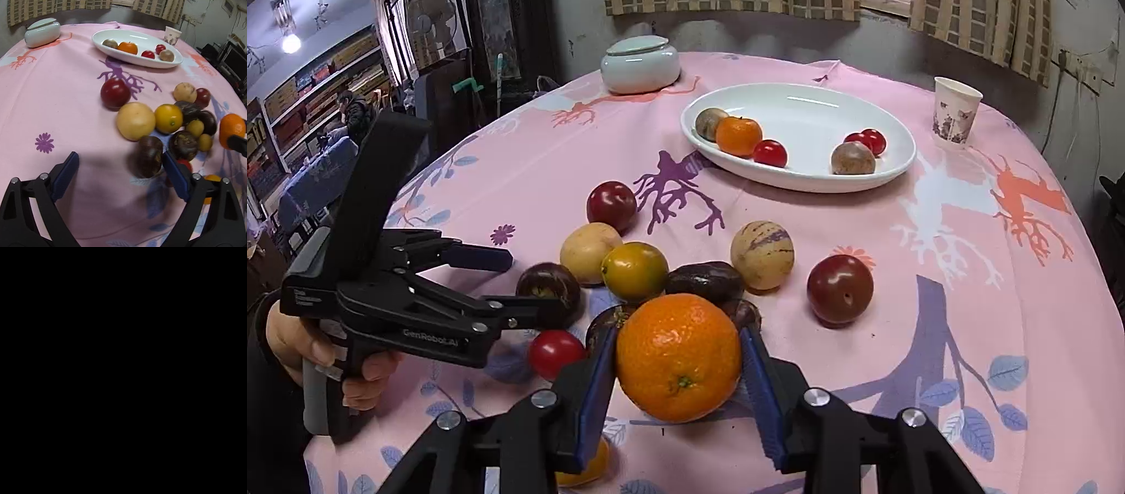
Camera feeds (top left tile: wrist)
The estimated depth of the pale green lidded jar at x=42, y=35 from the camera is 0.216 m.
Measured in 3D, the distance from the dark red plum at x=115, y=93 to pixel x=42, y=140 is 0.107 m.
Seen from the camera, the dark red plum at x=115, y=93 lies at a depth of 0.137 m.
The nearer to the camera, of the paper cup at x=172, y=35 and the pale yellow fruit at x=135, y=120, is the pale yellow fruit.
